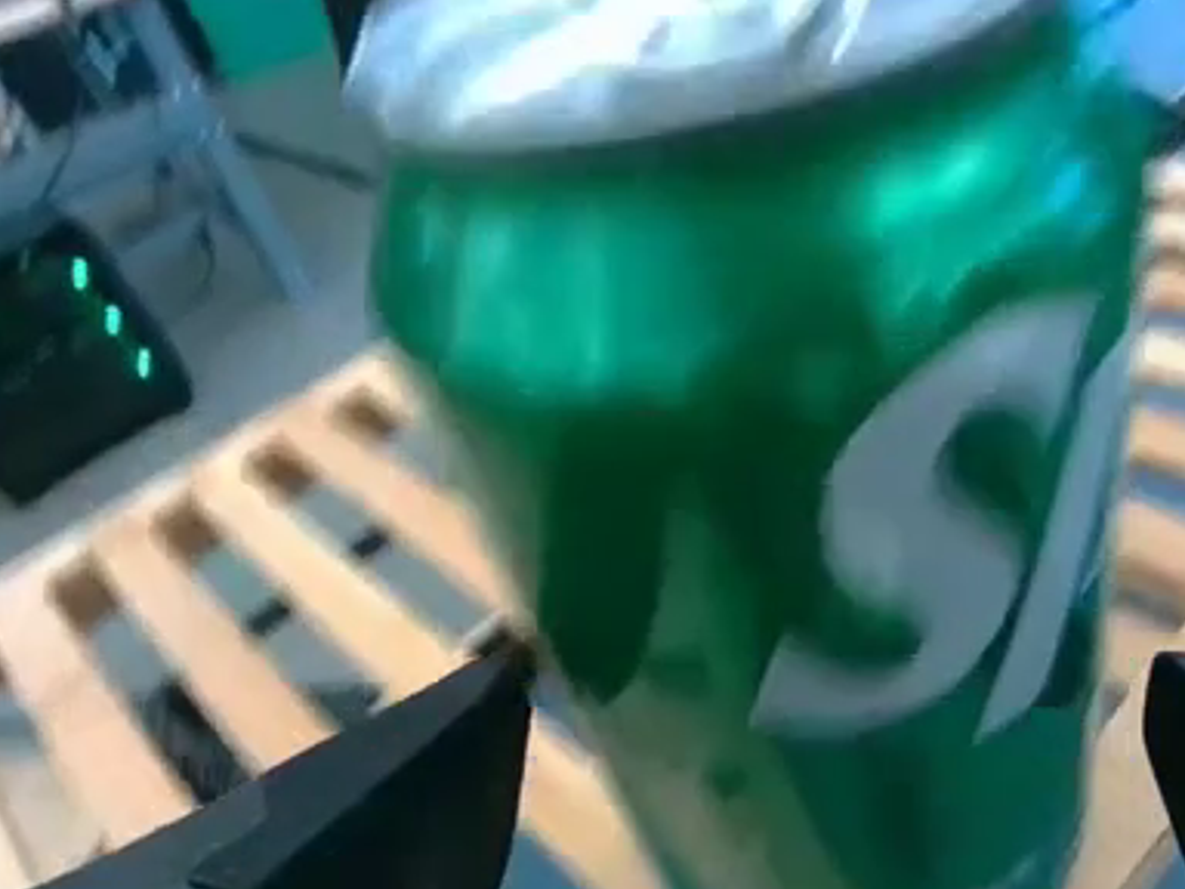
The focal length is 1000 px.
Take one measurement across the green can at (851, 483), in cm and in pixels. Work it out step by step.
Actual size ~ 5.9 cm
Edges: (464, 483), (1115, 483)
Size in pixels = 1115 - 464 = 651 px
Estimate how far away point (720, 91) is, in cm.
6.6
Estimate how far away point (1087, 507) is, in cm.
9.3
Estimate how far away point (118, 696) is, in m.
0.21
